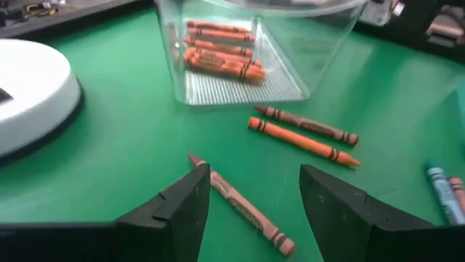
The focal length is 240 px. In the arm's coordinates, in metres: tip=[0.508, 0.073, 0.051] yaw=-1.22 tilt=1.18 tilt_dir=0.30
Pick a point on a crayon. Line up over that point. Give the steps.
Crayon: pixel (243, 206)
Where the gripper would land: (241, 223)
Offset right in the picture ≈ 0.001 m
Offset up in the picture ≈ 0.008 m
Picture right, in the arm's axes = (cos(yaw), sin(yaw)) = (cos(-1.22), sin(-1.22)) = (0.344, -0.939)
Picture up, in the arm's axes = (-sin(yaw), cos(yaw)) = (0.939, 0.344)
Move = offset right · picture right + offset up · picture up = 0.001 · (0.344, -0.939) + 0.008 · (0.939, 0.344) = (0.008, 0.002) m
Target = tip + move = (0.508, 0.073) + (0.008, 0.002) = (0.516, 0.075) m
Distance to move = √(0.008² + 0.002²) = 0.008 m
Lined up before the move (within 0.02 m)? 0.008 < 0.02, so yes
